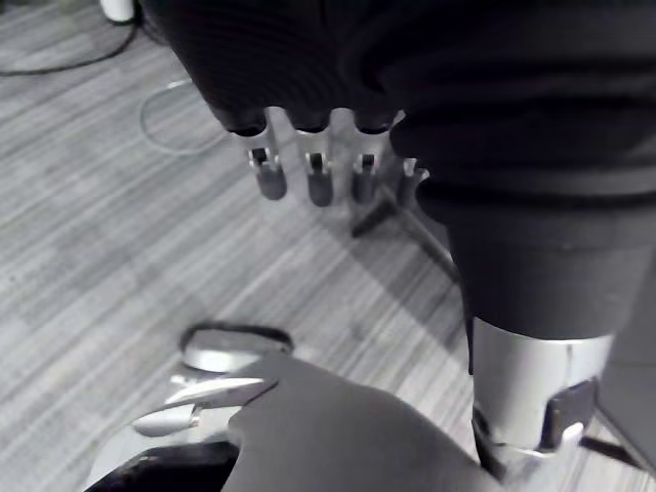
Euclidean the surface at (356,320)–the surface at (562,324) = 63.8 centimeters
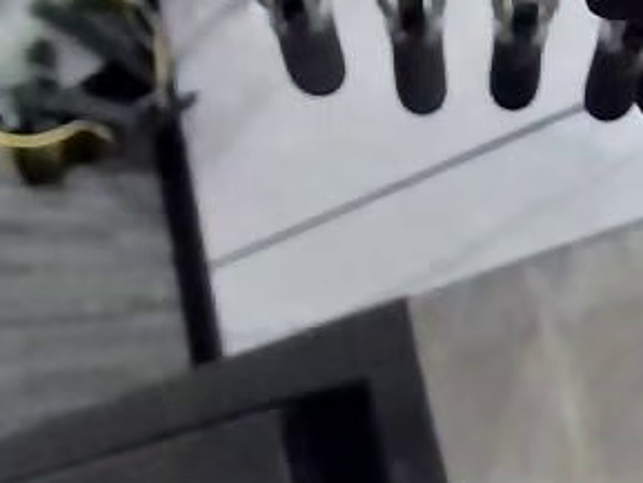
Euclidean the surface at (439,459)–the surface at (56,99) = 79.6 centimeters
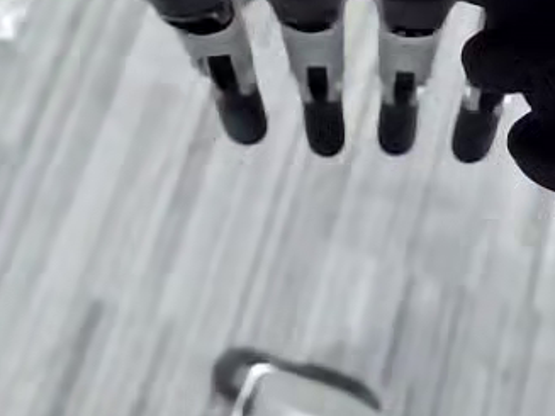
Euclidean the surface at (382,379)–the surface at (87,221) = 40.2 centimeters
